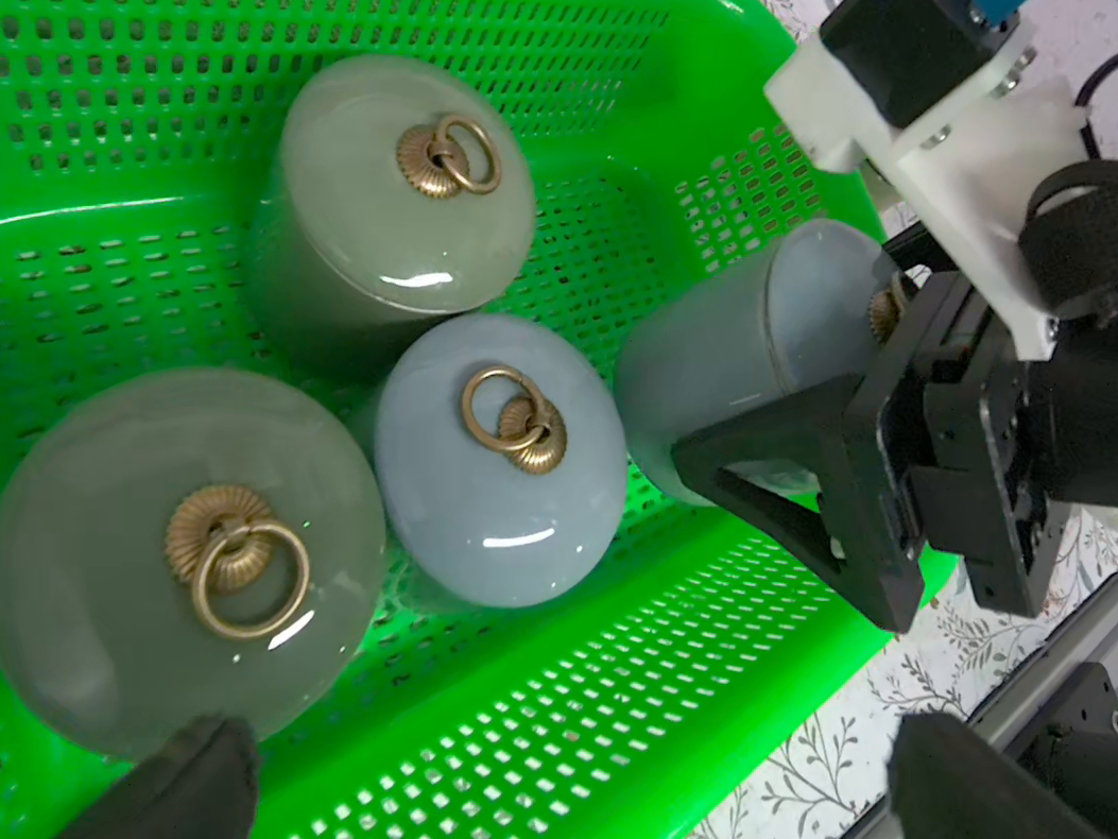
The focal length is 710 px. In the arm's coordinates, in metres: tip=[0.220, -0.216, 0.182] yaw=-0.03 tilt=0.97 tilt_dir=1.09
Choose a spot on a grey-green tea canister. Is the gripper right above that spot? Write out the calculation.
Grey-green tea canister: at (185, 551)
Where the gripper would land: (393, 709)
Offset right in the image ~ -0.047 m
Offset up in the image ~ 0.030 m
Image right, in the arm's axes = (cos(yaw), sin(yaw)) = (cos(-0.03), sin(-0.03)) = (1.000, -0.030)
Image up, in the arm's axes = (-sin(yaw), cos(yaw)) = (0.030, 1.000)
Move = offset right * image right + offset up * image up = -0.047 * (1.000, -0.030) + 0.030 * (0.030, 1.000) = (-0.046, 0.031) m
Target = tip + move = (0.220, -0.216) + (-0.046, 0.031) = (0.174, -0.185) m
Distance to move = sqrt((-0.046)**2 + 0.031**2) = 0.055 m
Lined up (within 0.02 m)? 0.055 >= 0.02, so no
